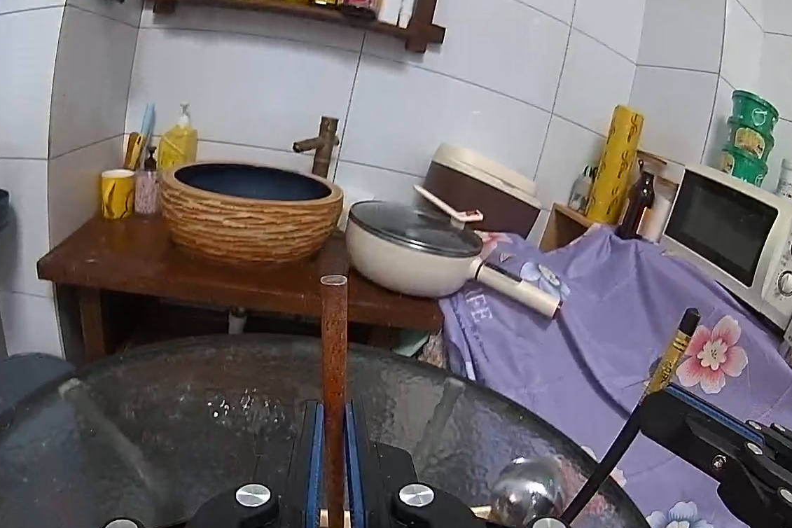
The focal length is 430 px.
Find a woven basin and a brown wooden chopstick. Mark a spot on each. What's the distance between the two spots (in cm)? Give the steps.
Woven basin: at (253, 209), depth ≈ 71.0 cm
Brown wooden chopstick: at (334, 349), depth ≈ 11.1 cm
Offset across the image ≈ 21.9 cm
Depth offset = 71.0 - 11.1 = 59.9 cm
Straight-line distance = sqrt(offset across the image^2 + depth offset^2) = sqrt(21.9^2 + 59.9^2) = 63.8 cm
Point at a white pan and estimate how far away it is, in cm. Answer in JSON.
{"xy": [414, 251], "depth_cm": 75.5}
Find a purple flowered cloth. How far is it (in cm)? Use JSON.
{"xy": [652, 335], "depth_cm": 73.5}
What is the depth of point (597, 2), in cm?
90.2
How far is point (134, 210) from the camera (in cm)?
96.8
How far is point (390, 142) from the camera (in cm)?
109.4
